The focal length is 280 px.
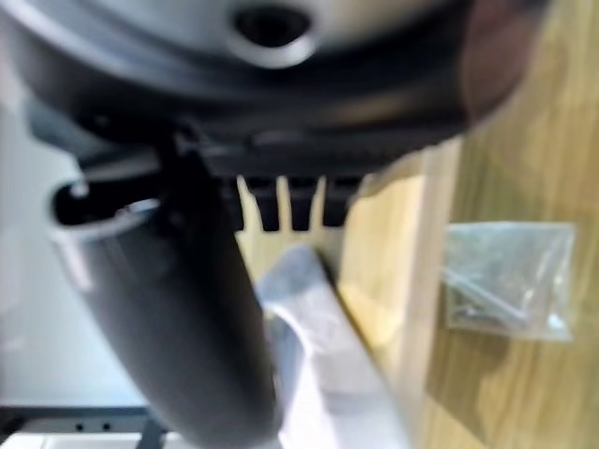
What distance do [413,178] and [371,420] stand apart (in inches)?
3.41

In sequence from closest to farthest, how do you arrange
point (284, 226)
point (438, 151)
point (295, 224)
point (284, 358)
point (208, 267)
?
point (208, 267)
point (438, 151)
point (284, 358)
point (295, 224)
point (284, 226)

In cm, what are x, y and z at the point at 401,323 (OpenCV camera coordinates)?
(3.6, 3.2, 10.0)

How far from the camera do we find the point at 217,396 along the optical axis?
0.216 feet

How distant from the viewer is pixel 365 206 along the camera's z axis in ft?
0.418

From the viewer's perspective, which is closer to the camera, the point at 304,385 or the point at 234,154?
the point at 234,154

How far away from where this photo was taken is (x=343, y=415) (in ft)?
0.332

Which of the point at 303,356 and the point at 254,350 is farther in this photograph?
the point at 303,356

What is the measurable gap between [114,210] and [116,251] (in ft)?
0.044

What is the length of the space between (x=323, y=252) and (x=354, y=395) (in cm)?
8.5

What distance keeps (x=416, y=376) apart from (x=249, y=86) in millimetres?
105

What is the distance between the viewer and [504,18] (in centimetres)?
4.3

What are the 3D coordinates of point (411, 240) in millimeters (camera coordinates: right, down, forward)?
(39, 2, 97)

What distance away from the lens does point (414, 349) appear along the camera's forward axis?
0.101 metres

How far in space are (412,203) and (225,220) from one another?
0.223ft

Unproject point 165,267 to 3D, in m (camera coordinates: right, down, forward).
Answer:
(-0.023, 0.006, 0.048)

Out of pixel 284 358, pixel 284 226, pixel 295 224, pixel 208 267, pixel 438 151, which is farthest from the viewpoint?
pixel 284 226

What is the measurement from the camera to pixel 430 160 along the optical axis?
0.304ft

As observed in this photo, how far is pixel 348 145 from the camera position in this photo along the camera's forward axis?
0.060 meters

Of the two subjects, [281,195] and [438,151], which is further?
[281,195]

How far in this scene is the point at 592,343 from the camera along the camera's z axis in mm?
150

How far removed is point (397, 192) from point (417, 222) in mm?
16

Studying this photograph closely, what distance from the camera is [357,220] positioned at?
5.29 inches
